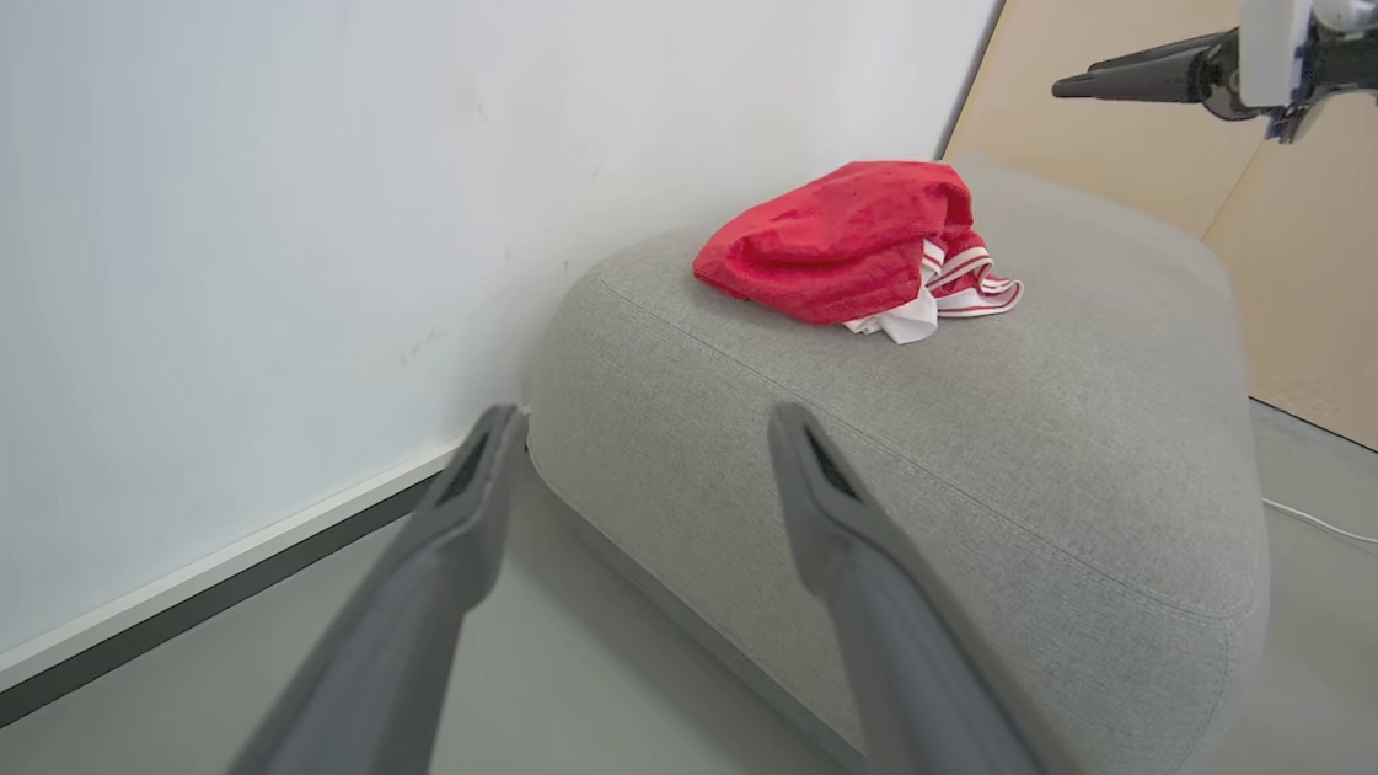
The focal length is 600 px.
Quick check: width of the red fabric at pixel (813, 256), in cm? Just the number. 18.2
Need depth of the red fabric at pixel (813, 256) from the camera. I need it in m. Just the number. 0.439
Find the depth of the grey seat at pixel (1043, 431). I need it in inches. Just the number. 15.4
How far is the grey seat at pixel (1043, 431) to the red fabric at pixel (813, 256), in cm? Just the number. 19.3
